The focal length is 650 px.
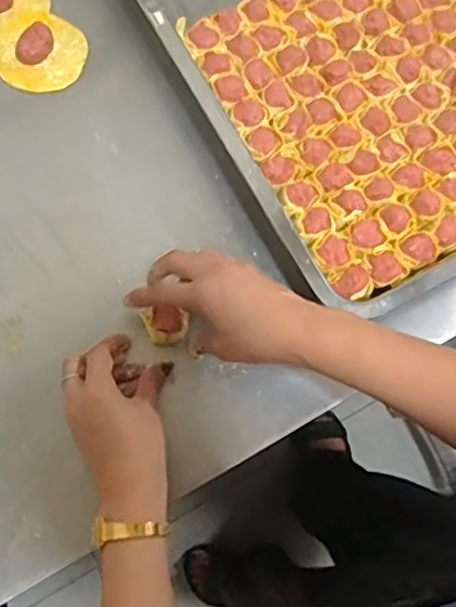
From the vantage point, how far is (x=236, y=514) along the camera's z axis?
1.245 m

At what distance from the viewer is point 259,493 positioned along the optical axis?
124.6 centimetres

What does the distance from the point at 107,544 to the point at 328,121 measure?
0.382 metres

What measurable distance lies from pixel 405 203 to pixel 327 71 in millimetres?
136

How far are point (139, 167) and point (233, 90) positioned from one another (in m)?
0.105

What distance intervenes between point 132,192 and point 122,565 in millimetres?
308

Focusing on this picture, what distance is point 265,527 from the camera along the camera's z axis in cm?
124.1

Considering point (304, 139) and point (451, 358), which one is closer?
point (451, 358)

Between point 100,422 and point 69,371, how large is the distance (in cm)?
5.5

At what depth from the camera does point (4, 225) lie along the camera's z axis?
21.48 inches

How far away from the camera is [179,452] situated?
0.511 m

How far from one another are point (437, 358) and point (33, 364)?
11.91 inches

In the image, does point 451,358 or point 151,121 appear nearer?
point 451,358

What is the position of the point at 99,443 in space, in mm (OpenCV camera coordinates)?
(-92, 99, 454)

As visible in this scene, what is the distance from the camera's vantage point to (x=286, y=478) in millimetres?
1245

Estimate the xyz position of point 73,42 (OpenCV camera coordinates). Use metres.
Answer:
(-0.146, -0.244, 0.599)

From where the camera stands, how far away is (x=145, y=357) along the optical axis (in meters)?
0.529

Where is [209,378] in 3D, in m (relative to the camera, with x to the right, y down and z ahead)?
(-0.016, 0.061, 0.536)

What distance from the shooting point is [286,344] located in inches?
17.44

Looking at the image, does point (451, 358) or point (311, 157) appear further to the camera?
point (311, 157)

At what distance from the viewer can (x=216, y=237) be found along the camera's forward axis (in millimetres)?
565
